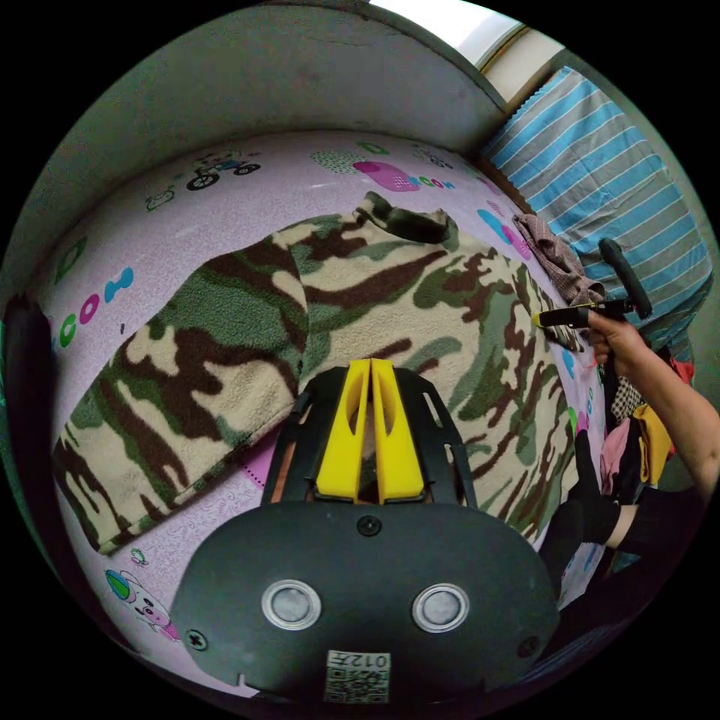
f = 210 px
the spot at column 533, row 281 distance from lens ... 36 cm
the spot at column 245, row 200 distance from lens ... 20 cm
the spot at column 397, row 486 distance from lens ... 6 cm
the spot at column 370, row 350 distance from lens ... 18 cm
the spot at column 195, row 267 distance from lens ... 16 cm
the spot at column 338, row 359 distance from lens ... 16 cm
